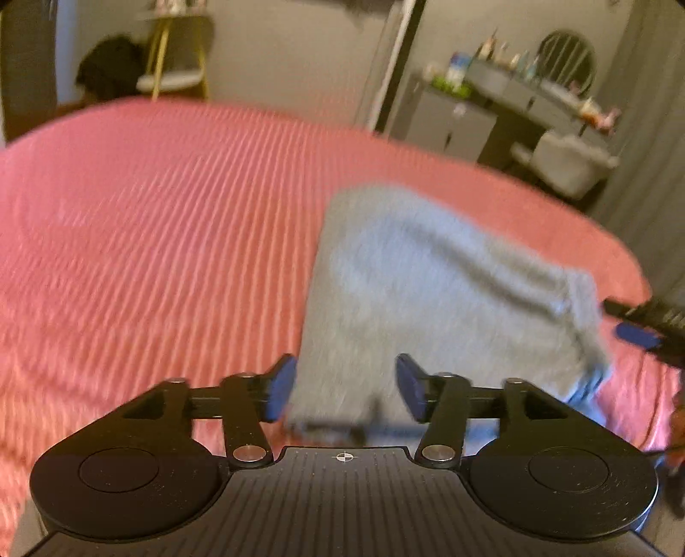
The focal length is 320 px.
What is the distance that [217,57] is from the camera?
1.442 m

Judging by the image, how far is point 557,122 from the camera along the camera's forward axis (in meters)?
1.243

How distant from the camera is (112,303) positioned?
0.775ft

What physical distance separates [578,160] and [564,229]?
944 millimetres

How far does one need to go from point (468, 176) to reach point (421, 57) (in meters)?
1.287

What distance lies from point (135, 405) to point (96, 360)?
196 mm

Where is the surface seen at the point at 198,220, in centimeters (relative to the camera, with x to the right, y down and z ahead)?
(-17.0, -7.1, 33.6)

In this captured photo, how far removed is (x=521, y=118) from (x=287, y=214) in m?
1.544

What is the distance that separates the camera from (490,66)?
46.80 inches

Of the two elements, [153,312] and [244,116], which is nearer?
[153,312]

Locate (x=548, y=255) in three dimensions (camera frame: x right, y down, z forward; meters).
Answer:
(0.360, -0.047, 0.488)

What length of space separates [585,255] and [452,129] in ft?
3.524

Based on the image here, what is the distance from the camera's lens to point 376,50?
1469 mm

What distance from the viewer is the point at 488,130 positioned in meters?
1.350

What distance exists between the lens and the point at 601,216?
1343 mm

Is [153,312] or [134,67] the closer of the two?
[153,312]

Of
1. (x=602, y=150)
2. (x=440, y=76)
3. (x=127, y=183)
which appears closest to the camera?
(x=127, y=183)

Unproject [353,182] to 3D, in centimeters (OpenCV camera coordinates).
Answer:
(1.0, -14.6, 45.9)

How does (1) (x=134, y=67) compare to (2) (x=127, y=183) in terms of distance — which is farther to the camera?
(1) (x=134, y=67)

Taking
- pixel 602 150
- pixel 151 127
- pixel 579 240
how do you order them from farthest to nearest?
pixel 602 150 → pixel 579 240 → pixel 151 127

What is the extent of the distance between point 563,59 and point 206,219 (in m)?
2.132

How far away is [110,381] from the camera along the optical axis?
0.632ft

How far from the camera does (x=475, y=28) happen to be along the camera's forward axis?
1223 millimetres
